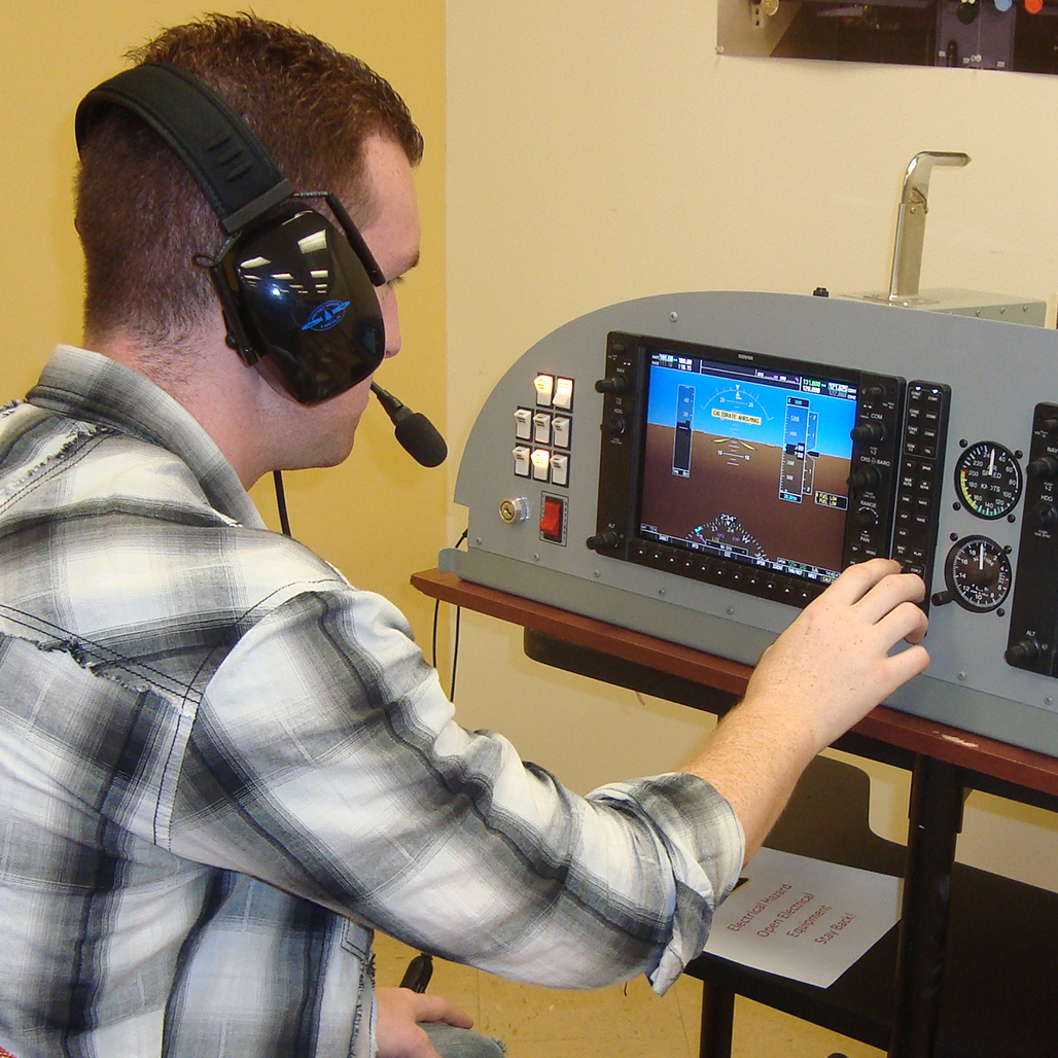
Relative to the camera, the point at (739, 429) sits at a depth of 1.489 meters.
Looking through the camera, the black headset at (268, 238) is about 1.165 meters away.
Looking through the camera, the point at (209, 812) is about 1.048 meters away.
The black headset at (268, 238) and the point at (334, 733) sit about 0.305 meters from each other.
